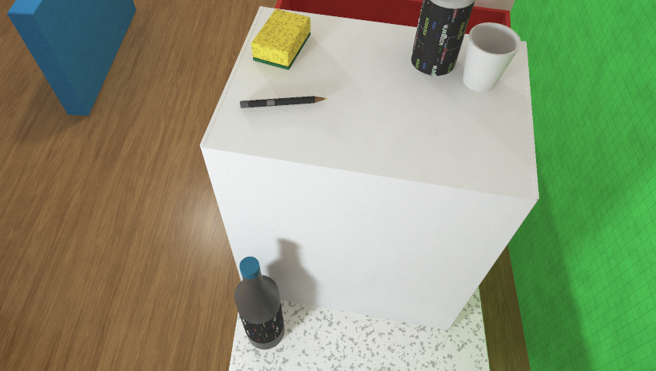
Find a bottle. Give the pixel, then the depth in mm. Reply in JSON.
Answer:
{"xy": [259, 306], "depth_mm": 793}

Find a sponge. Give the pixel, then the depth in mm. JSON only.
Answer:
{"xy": [281, 39], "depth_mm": 704}

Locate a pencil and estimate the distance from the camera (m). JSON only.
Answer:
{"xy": [280, 101], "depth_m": 0.665}

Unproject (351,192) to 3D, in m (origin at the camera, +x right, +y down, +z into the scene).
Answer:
(0.032, 0.010, 0.649)

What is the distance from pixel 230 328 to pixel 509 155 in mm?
1215

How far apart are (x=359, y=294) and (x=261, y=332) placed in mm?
194

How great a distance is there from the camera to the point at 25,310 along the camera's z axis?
160.5 cm

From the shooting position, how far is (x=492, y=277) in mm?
1710

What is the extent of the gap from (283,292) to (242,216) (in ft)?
0.93

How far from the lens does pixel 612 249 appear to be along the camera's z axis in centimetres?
112.6

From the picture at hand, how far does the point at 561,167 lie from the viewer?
1.40m

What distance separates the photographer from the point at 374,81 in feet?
2.31

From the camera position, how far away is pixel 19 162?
1949mm

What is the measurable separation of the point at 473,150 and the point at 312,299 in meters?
0.50

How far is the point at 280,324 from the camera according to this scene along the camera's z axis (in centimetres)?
90.3

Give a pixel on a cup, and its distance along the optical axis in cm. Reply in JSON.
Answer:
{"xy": [486, 63], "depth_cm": 64.6}

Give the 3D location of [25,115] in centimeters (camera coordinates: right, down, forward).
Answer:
(-130.5, -30.2, 209.4)

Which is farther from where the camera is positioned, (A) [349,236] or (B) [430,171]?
(A) [349,236]

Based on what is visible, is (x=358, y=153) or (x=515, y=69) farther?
(x=515, y=69)

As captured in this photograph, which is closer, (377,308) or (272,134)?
(272,134)

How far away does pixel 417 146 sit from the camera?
63.6 centimetres
